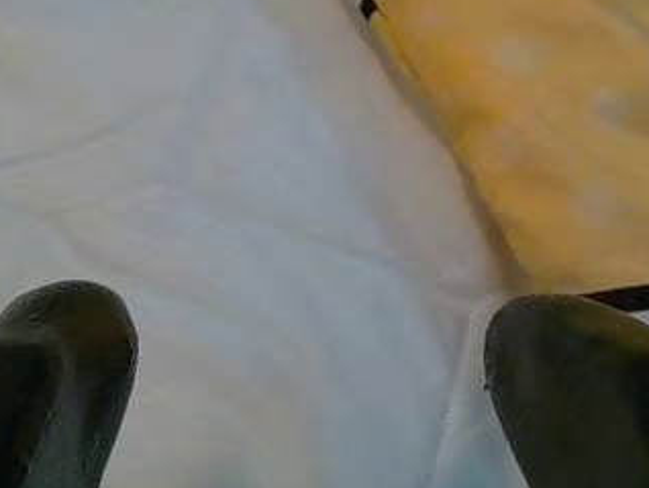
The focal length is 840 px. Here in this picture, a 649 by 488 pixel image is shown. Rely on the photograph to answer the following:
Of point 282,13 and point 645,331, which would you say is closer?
point 645,331

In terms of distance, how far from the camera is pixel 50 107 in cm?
24.1

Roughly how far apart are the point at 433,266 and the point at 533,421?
0.139m

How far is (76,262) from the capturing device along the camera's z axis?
0.217 metres

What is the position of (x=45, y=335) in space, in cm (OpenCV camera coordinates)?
(-2.8, 0.9, 8.2)

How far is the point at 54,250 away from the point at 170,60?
0.240 ft

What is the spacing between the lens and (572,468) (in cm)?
8.7

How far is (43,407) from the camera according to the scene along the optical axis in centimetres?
7.0

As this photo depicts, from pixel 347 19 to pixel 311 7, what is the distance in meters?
0.013

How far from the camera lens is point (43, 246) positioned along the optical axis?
218mm

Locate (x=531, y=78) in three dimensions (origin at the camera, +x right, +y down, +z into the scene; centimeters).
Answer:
(5.8, -4.6, 24.0)

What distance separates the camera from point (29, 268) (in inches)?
8.45

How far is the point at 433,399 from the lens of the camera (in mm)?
224

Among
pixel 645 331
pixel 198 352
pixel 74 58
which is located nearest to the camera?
pixel 645 331

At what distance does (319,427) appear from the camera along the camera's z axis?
0.700 ft

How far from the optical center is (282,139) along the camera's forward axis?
0.244 metres

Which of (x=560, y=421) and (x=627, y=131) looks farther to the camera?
(x=627, y=131)

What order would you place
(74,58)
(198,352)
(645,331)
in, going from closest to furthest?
(645,331), (198,352), (74,58)

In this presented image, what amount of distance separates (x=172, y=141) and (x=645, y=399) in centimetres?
18.4

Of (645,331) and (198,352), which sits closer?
(645,331)

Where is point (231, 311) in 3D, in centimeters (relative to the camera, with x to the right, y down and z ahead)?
(-2.5, 1.8, 21.8)

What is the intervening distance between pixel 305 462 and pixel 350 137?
3.71 inches

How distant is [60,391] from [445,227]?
0.177 meters
